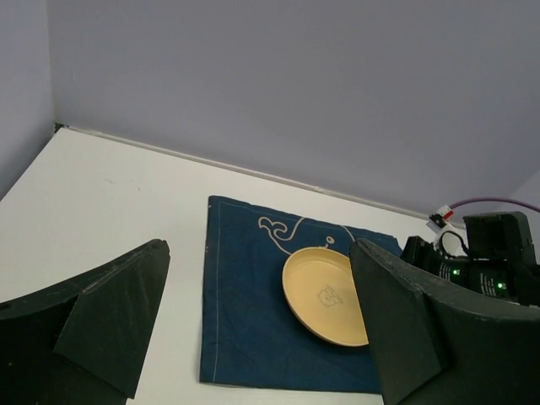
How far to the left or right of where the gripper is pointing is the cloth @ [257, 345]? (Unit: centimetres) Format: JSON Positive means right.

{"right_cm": -1.5}

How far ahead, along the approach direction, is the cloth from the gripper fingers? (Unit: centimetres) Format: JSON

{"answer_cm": 6.1}

